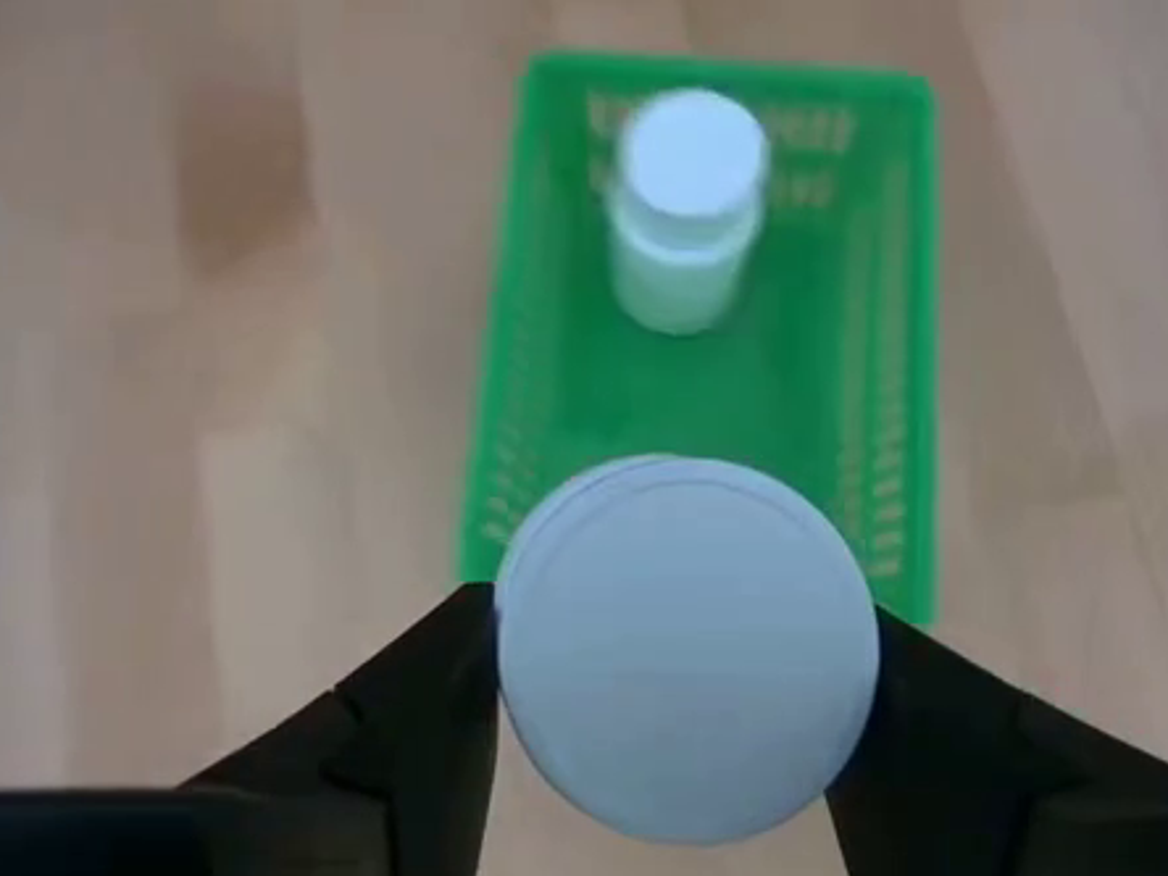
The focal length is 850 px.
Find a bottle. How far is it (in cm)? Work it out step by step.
Pixel: (685, 198)
Edges: (607, 204), (762, 218)
Apparent size = sqrt((762 - 607)^2 + (218 - 204)^2) = 156 px
Actual size: about 3.9 cm
Distance from the camera = focal length * actual size / apparent size = 850 * 3.9 / 156 = 21.2 cm
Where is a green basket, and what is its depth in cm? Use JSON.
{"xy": [790, 395], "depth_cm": 26.7}
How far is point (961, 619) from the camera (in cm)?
25.1
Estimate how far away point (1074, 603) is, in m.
0.250
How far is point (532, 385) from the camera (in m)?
0.246
